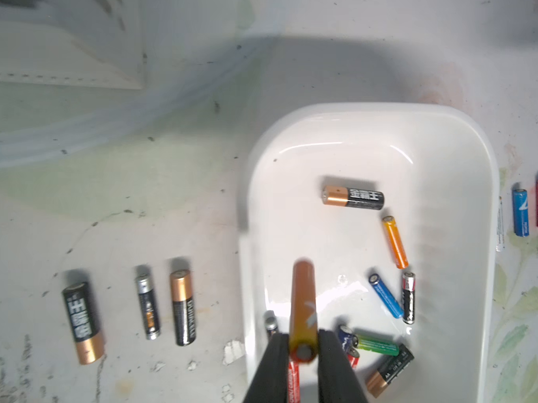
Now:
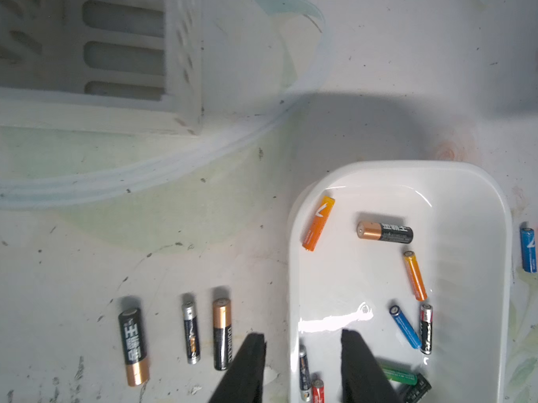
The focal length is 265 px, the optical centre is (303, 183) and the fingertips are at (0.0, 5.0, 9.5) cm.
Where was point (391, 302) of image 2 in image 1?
[370, 270]
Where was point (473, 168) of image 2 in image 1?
[455, 112]
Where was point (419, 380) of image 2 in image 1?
[402, 351]
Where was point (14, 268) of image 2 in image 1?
out of view
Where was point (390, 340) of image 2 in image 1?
[370, 310]
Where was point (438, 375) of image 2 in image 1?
[421, 345]
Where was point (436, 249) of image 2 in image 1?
[418, 213]
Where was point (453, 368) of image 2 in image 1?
[436, 339]
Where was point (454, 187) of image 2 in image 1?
[436, 138]
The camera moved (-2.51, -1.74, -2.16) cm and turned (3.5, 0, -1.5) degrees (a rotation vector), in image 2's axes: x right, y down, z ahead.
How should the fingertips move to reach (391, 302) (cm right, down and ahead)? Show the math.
In image 1: (370, 270)
Lens distortion: small
Without the rotation = (370, 270) rotated by (-3.5, 0, 1.5) degrees = (369, 290)
Parallax in x = 369 − 391 = -22 px
Pixels from centre = 369 − 303 = 66 px
Depth = (focal length × move right − pixels from centre × move ahead) / parallax = (265 × (-2.51) − 66 × (-2.16)) / (-22) = (-665.15 − (-142.56)) / (-22) = -522.59 / (-22) = 23.8 cm
Right of the camera ≈ 7.9 cm
Down from the camera ≈ 9.9 cm
From the fingertips = (right, down, depth) − fingertips = (7.9, 9.9, 23.8) − (0.0, 5.0, 9.5) = (7.9, 4.9, 14.3) cm
Between the fingers? no
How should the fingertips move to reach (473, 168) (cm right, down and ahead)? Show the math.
In image 1: (455, 112)
Lens distortion: small, but non-square pixels can throw off triangulation
Depth by eye ≈ 17.8 cm
Right of the camera = (x − centre x) × depth / focal length = (473 − 303) × 17.8 / 265 = 11.4 cm
Down from the camera = (y − centre y) × depth / focal length = (168 − 183) × 17.8 / 265 = -1.0 cm
From the fingertips = (right, down, depth) − fingertips = (11.4, -1.0, 17.8) − (0.0, 5.0, 9.5) = (11.4, -6.0, 8.3) cm
Between the fingers? no
